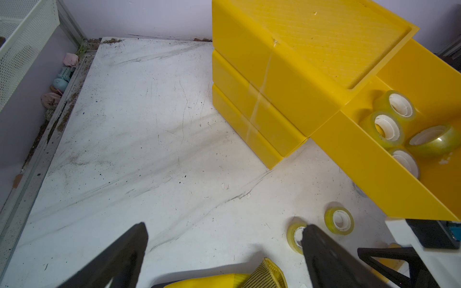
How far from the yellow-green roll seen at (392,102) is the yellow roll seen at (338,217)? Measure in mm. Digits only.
215
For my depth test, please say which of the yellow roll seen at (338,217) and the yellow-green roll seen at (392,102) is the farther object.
yellow roll
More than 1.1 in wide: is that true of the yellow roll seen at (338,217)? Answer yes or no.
yes
